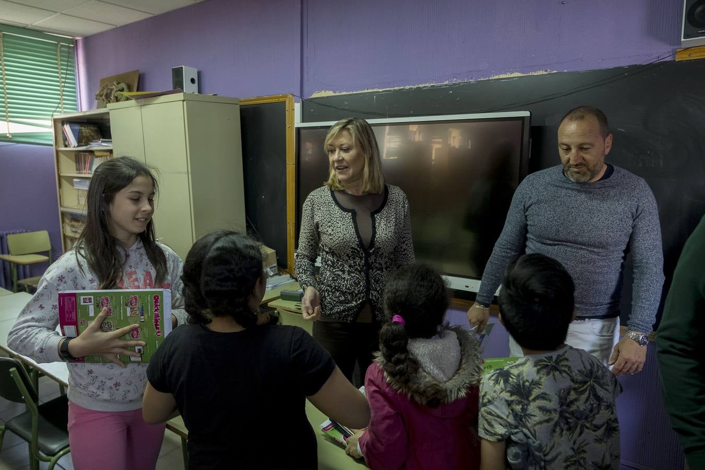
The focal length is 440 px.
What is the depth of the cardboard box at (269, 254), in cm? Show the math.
Edge pixels: (262, 244), (267, 267)
Real size ≈ 18.2 cm
Size in pixels = √((267 - 262)² + (267 - 244)²) = 24 px
Distance = focal length · real size / size in pixels = 440 · 18.2 / 24 = 333.7 cm
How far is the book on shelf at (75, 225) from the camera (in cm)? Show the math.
Edge pixels: (74, 213), (74, 238)
Real size ≈ 26.4 cm
Size in pixels = 238 - 213 = 25 px
Distance = focal length · real size / size in pixels = 440 · 26.4 / 25 = 464.6 cm
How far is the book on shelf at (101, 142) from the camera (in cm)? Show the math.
Edge pixels: (88, 144), (112, 144)
Real size ≈ 22.7 cm
Size in pixels = 112 - 88 = 24 px
Distance = focal length · real size / size in pixels = 440 · 22.7 / 24 = 416.2 cm
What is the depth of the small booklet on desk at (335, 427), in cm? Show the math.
Edge pixels: (320, 429), (365, 388)
Real size ≈ 19.5 cm
Size in pixels = √((365 - 320)² + (429 - 388)²) = 61 px
Distance = focal length · real size / size in pixels = 440 · 19.5 / 61 = 140.7 cm
